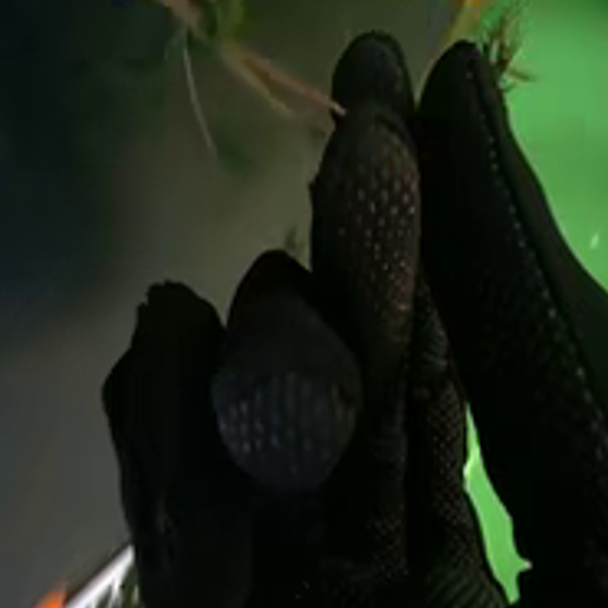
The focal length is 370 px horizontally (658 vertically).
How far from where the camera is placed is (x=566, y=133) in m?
1.003

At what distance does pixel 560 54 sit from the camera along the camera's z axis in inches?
38.87

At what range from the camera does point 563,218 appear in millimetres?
1025

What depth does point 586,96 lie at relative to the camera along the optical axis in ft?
3.211

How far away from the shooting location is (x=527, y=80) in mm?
1022
